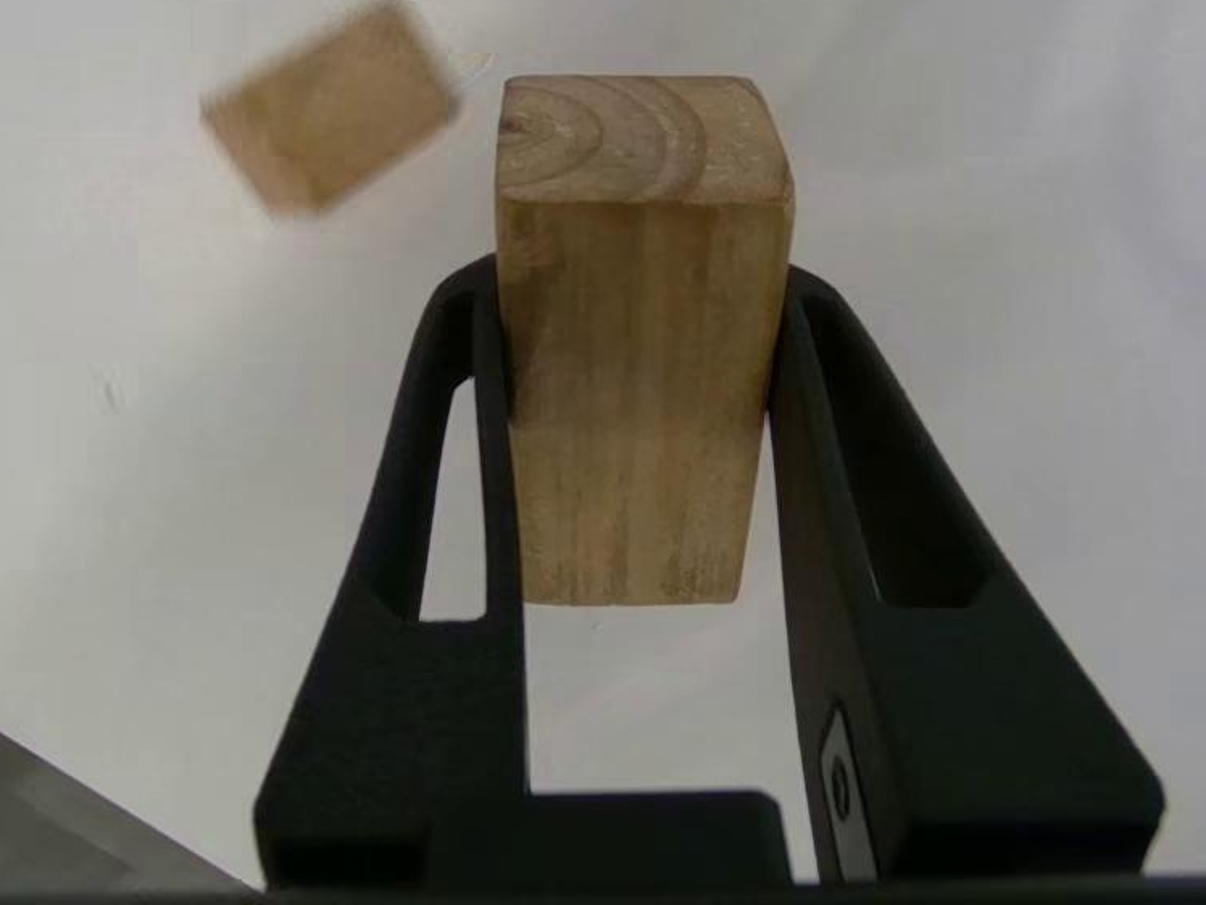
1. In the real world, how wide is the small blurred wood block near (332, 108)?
1.2in.
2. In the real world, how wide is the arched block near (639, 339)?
1.1in.
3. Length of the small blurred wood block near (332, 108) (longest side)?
1.8in.
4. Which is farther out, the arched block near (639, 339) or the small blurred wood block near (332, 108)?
The small blurred wood block.
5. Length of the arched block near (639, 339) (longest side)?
2.5in.
